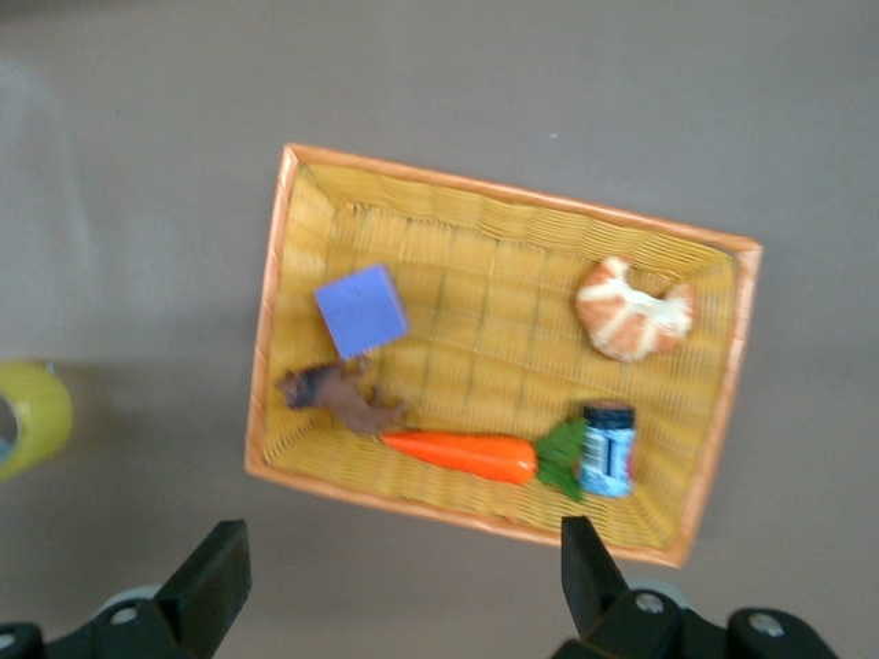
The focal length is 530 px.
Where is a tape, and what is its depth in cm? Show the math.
Pixel: (29, 411)
Endpoints: (37, 363), (37, 463)
Apparent span = 463 − 363 = 100 px
True span ≈ 9.7 cm
Distance from the camera = focal length × true span / apparent span = 530 × 9.7 / 100 = 51.4 cm
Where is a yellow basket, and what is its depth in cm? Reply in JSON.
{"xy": [510, 192], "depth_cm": 41.9}
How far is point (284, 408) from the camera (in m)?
0.477
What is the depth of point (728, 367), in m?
0.440
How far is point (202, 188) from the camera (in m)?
0.498
